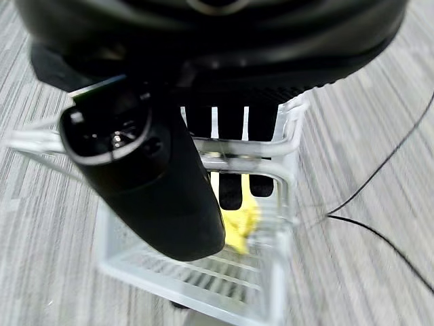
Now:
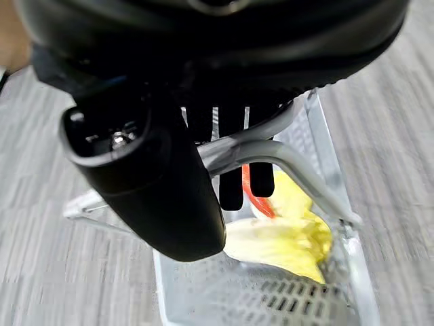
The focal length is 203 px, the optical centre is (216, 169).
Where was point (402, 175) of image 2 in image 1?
[292, 190]
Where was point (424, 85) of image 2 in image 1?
[314, 122]
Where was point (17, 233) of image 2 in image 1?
out of view
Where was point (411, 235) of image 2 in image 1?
[295, 240]
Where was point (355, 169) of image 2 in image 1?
hidden
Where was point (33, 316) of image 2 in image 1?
out of view
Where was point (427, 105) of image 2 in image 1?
[315, 137]
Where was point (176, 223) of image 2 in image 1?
on the gripper
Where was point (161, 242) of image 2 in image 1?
on the gripper
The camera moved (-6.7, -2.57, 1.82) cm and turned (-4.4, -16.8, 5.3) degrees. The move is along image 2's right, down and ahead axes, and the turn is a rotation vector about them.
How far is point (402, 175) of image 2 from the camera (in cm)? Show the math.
Match in image 1: (292, 190)
Lens distortion: small
With the camera's turn undone = (292, 190) rotated by (4.4, 16.8, -5.3) degrees = (371, 165)
Shift in x = 371 − 402 = -31 px
Pixels from centre = 371 − 216 = 155 px
Depth = (focal length × move right − pixels from centre × move ahead) ÷ shift = (203 × (-6.7) − 155 × 1.82) ÷ (-31) = (-1360.1 − 282.1) ÷ (-31) = -1642.2 ÷ (-31) = 53.0 cm
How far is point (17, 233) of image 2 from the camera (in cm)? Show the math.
Match in image 1: out of view, so can't triangulate
Depth ≈ 107.1 cm
